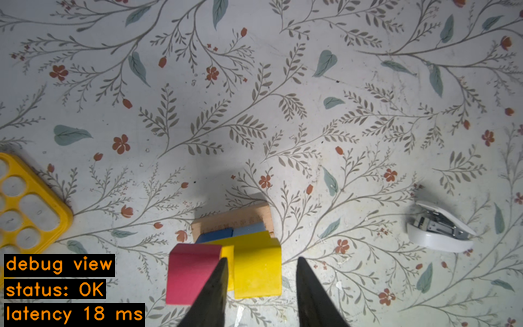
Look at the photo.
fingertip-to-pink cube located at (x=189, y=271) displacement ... 4.2 centimetres to the left / 1.6 centimetres down / 1.0 centimetres forward.
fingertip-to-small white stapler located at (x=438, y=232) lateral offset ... 18.1 centimetres to the right.
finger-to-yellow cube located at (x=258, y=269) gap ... 2.2 centimetres.
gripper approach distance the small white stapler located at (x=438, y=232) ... 7.3 centimetres.
